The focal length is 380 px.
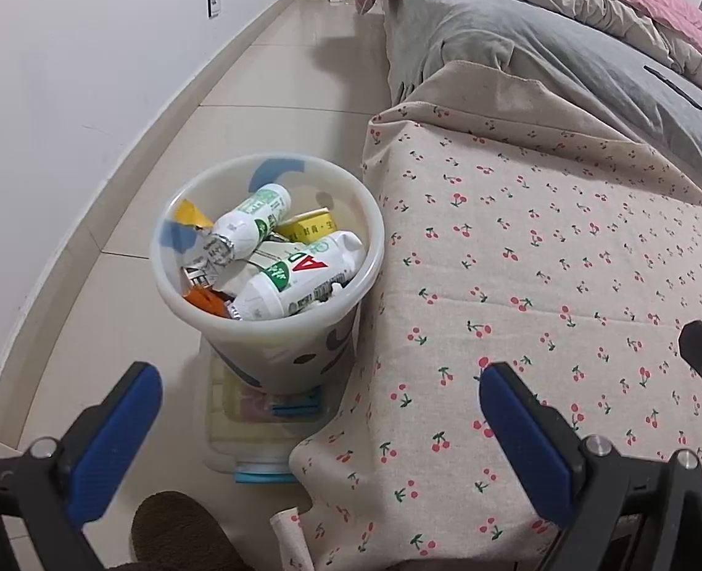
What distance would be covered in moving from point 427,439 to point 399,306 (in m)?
0.089

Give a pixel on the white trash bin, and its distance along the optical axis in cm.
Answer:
[267,333], 23.5 cm

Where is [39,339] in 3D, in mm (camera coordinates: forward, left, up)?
(461, 502, -99)

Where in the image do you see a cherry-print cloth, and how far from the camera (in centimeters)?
[551,273], 27.7 centimeters

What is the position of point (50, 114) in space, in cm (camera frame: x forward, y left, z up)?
(41.8, 47.7, 26.8)

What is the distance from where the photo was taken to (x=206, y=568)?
287 millimetres

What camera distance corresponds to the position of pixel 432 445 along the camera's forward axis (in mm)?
193

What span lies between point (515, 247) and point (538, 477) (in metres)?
0.248

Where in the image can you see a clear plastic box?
[247, 427]

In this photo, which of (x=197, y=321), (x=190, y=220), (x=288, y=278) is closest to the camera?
(x=197, y=321)

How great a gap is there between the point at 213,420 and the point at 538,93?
0.487m

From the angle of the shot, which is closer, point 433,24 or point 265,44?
point 433,24

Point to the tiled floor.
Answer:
[273, 75]

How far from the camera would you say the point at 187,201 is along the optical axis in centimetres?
29.4

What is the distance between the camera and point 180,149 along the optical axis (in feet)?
2.726

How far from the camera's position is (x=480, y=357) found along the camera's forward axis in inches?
8.90

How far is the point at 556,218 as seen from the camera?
1.041ft

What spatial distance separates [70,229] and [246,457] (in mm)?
509

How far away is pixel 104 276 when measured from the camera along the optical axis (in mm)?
595

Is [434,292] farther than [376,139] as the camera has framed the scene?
No

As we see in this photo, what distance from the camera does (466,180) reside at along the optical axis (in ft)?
1.084

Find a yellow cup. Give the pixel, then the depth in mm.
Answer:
(310, 224), 326 mm
